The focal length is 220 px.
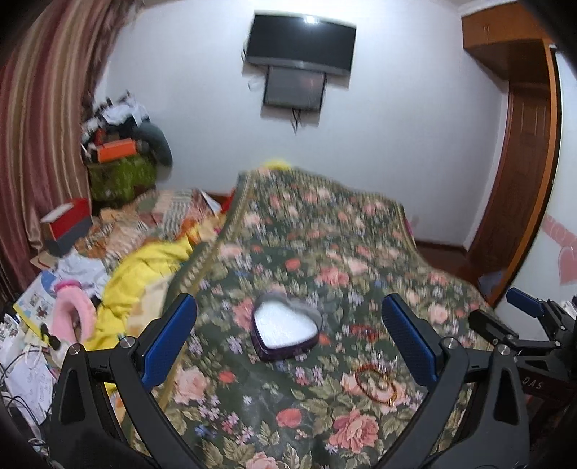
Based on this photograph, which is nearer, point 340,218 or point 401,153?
point 340,218

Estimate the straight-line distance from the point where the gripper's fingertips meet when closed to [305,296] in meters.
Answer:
0.238

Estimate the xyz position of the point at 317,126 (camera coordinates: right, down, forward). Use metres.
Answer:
(0.195, -0.752, 1.440)

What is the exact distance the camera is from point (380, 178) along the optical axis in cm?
161.1

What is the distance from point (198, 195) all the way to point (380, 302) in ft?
3.169

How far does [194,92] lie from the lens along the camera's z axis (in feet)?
4.221

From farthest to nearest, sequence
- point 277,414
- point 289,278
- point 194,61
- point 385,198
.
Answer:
point 194,61 → point 385,198 → point 289,278 → point 277,414

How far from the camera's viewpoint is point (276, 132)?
4.806 feet

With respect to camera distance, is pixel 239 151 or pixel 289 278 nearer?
pixel 289 278

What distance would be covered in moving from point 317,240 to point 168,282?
14.64 inches

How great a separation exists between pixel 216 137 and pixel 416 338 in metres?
1.682

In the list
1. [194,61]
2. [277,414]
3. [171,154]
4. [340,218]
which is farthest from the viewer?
[171,154]

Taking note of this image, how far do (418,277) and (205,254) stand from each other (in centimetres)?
46.5

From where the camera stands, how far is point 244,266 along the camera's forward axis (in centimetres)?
40.2

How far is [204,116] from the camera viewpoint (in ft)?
4.536

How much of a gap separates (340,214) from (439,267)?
148.2cm

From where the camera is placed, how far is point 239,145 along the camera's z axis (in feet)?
4.936

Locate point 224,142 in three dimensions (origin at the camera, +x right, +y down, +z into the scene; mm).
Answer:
(-475, -662, 1486)

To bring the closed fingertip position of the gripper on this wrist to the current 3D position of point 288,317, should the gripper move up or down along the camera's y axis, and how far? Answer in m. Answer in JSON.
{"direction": "down", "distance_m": 0.085}

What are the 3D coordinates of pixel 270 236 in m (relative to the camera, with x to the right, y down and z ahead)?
(-0.056, 0.010, 0.647)

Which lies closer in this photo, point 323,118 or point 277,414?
point 277,414

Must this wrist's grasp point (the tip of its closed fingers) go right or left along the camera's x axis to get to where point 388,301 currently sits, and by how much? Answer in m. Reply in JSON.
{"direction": "right", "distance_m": 0.052}

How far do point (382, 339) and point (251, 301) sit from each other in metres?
0.218

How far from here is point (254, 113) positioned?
4.574 ft

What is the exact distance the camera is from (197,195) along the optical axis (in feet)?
3.392

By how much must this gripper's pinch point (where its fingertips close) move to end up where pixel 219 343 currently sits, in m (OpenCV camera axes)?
(-0.092, 0.111, 0.125)

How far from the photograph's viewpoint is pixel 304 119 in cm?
141.8
